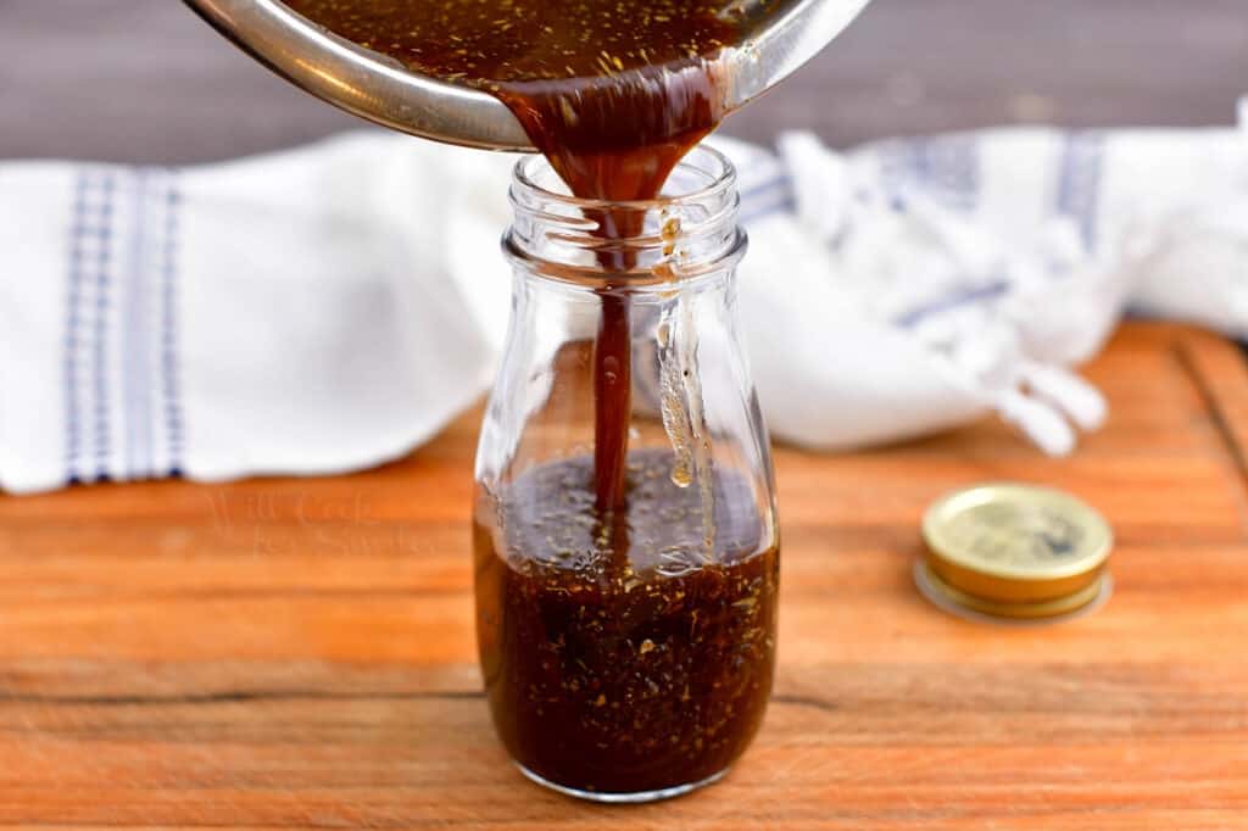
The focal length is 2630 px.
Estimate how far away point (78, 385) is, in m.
0.74
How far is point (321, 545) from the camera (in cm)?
69.2
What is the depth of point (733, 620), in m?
0.57
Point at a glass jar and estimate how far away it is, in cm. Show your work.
Pixel: (628, 494)
Endpoints: (623, 204), (628, 797)
Span in pixels = sqrt((628 - 623)^2 + (797 - 204)^2) = 593 px
True span ≈ 12.9 cm
Distance = focal length * true span / span in pixels = 2630 * 12.9 / 593 = 57.2 cm
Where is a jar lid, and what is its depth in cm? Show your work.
Pixel: (1015, 551)
Endpoints: (928, 546), (1107, 558)
Span in pixels = sqrt((1107 - 928)^2 + (558 - 546)^2) = 179 px
True span ≈ 4.6 cm
Distance = focal length * true span / span in pixels = 2630 * 4.6 / 179 = 67.6 cm
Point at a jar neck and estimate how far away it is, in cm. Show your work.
Pixel: (628, 227)
Endpoints: (503, 240), (735, 222)
Span in pixels = sqrt((735 - 503)^2 + (240 - 222)^2) = 233 px
True span ≈ 4.9 cm
Distance = focal length * true span / span in pixels = 2630 * 4.9 / 233 = 55.3 cm
